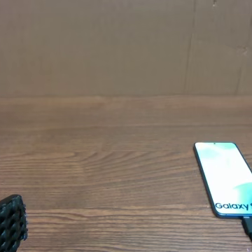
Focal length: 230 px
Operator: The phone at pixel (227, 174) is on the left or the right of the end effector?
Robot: Right.
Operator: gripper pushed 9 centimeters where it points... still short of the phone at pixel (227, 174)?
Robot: Yep.
